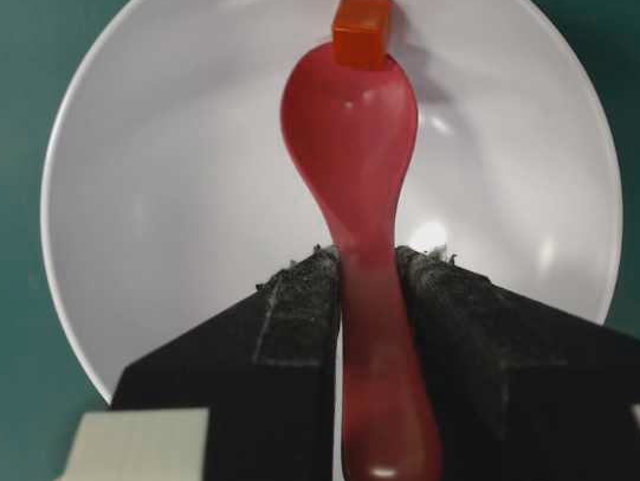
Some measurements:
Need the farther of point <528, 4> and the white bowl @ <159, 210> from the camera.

The more distant is the white bowl @ <159, 210>.

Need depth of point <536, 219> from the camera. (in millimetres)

That's 216 millimeters.

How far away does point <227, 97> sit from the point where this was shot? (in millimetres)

Roughly 240 millimeters from the viewpoint.

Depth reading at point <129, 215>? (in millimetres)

That's 228 millimeters.

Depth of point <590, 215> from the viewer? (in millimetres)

The depth is 195 millimeters.

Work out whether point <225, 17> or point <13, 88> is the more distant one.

Point <13, 88>.

